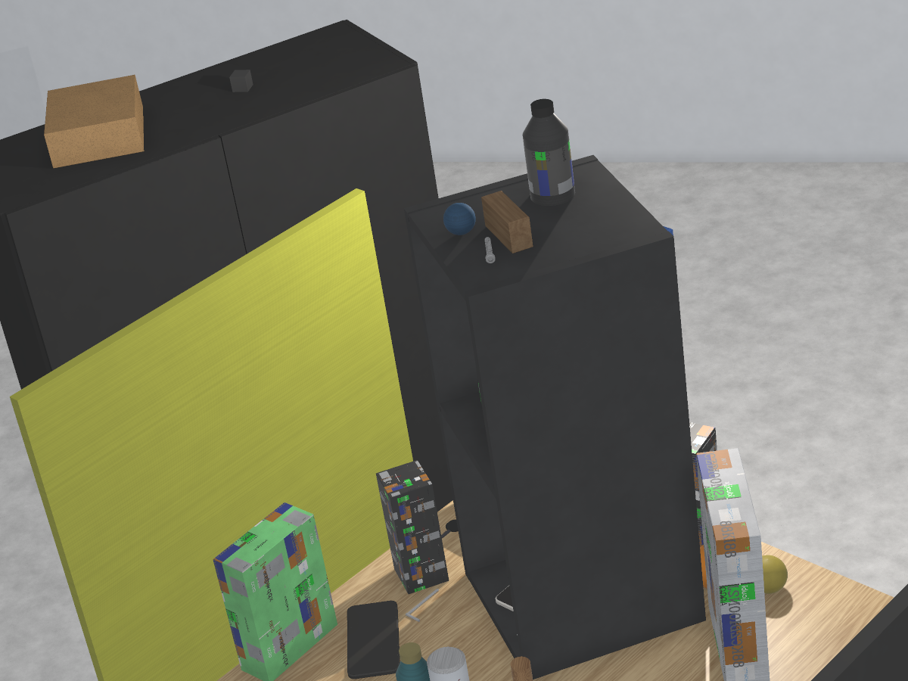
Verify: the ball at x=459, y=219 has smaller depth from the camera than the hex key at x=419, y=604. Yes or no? Yes
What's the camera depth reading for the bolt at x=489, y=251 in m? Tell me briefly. Estimated at 2.47 m.
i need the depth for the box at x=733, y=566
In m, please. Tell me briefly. The camera is 2.53 m from the box at x=733, y=566.
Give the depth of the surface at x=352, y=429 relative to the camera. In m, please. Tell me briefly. The depth is 3.38 m.
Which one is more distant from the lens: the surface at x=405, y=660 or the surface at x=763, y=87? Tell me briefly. The surface at x=763, y=87, I'd say.
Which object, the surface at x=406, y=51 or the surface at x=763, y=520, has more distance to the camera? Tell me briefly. The surface at x=406, y=51 is the farther one.
